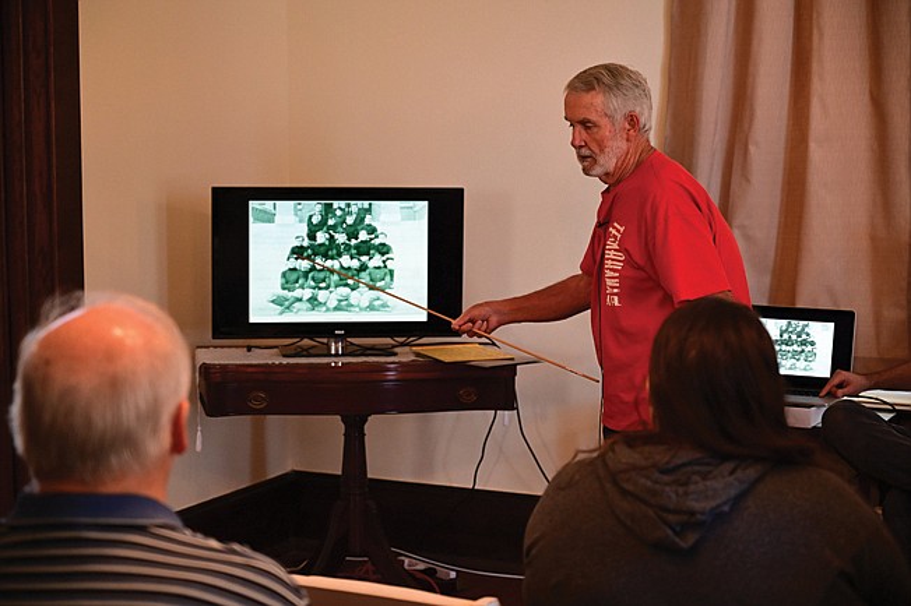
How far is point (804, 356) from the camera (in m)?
3.369
